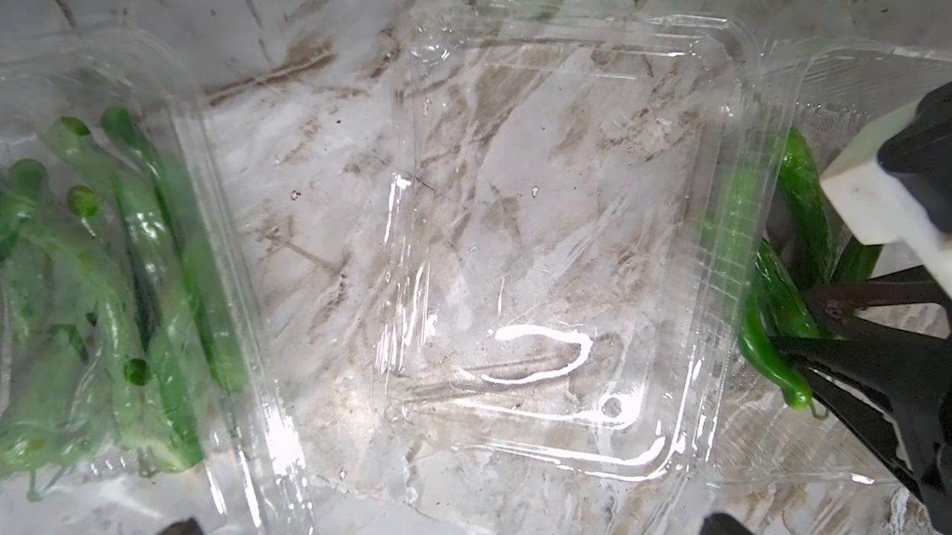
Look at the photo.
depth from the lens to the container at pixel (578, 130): 22 centimetres.
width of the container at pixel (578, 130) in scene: 17 centimetres.
